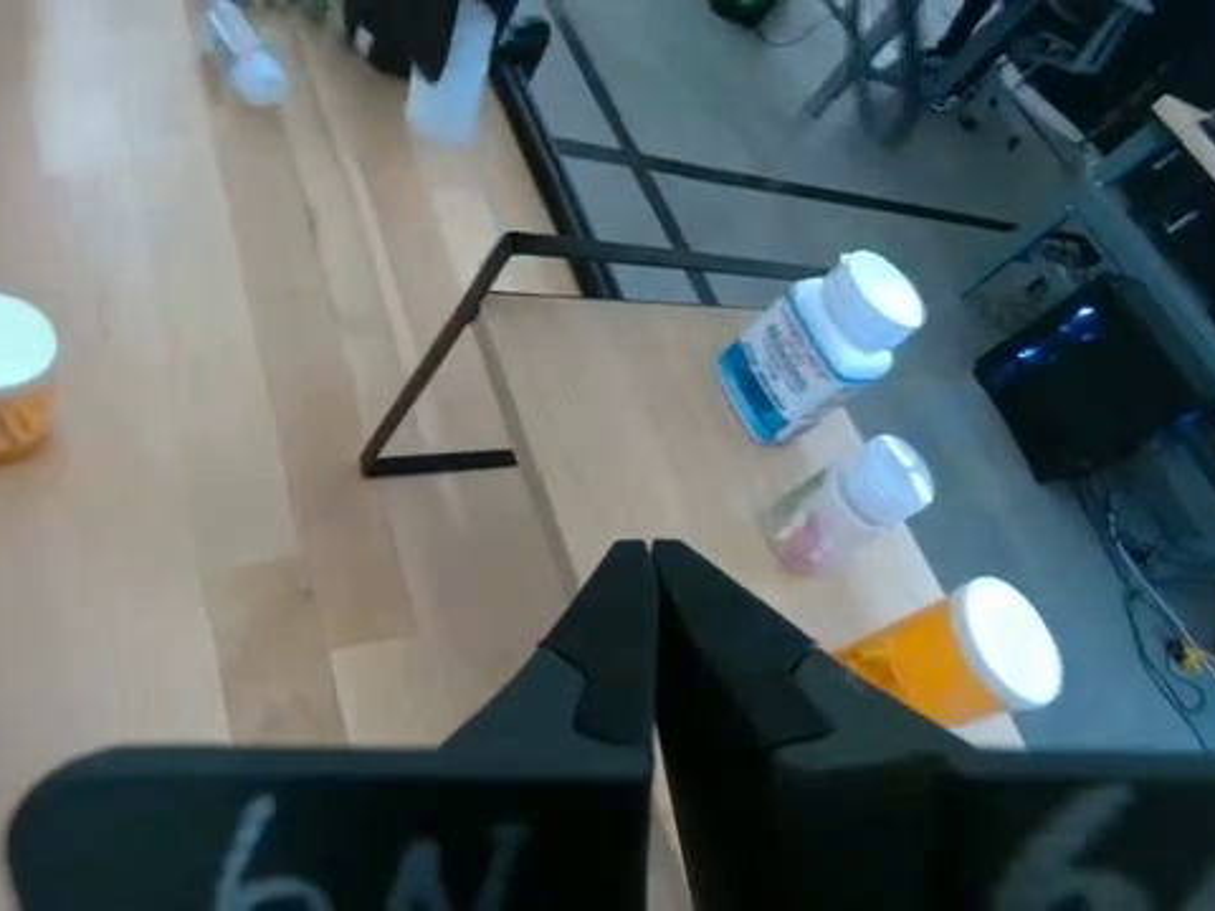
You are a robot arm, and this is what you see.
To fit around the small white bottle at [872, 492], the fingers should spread 0.032 m.
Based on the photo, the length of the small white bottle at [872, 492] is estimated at 0.068 m.
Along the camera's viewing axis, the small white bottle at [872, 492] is 0.305 m out.
